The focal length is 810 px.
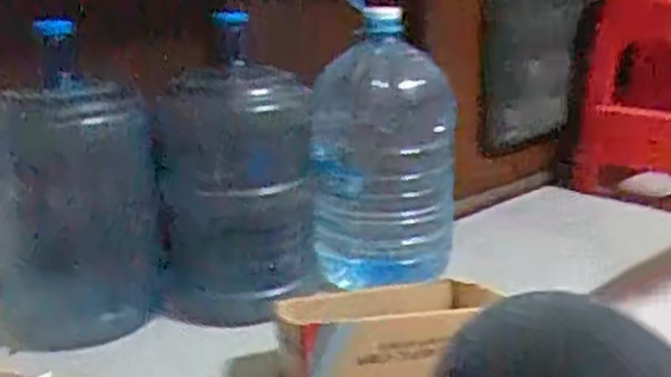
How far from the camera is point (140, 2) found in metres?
1.08

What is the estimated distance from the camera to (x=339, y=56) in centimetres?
128.7

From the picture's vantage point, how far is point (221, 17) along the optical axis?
1.15 metres

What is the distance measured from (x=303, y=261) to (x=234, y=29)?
0.42 m

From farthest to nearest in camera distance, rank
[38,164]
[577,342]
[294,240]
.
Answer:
1. [294,240]
2. [38,164]
3. [577,342]

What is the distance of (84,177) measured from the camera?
4.026 ft

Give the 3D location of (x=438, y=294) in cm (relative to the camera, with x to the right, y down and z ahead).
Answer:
(15.1, 15.4, 118.9)

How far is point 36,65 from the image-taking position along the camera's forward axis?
3.691 feet

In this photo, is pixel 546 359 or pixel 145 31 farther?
pixel 145 31

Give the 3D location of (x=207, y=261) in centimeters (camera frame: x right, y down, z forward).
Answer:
(-20.6, 11.8, 131.3)

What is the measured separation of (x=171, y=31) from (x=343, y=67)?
302 mm

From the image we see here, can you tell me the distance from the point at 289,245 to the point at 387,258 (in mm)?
180

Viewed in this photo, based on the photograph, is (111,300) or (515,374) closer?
(515,374)

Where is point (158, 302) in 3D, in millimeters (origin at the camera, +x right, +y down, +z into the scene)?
(-280, 180, 1296)

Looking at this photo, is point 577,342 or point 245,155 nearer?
point 577,342

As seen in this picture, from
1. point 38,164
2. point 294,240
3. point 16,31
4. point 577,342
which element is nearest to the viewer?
point 577,342

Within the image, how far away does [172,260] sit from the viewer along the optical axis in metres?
1.29

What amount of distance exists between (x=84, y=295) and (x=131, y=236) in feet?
0.40

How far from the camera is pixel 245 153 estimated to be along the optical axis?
124.0cm

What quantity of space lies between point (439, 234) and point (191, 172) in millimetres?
458

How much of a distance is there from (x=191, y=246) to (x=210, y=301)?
95 millimetres

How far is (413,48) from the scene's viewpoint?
1314 mm

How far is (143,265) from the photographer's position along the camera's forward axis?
1.26 meters
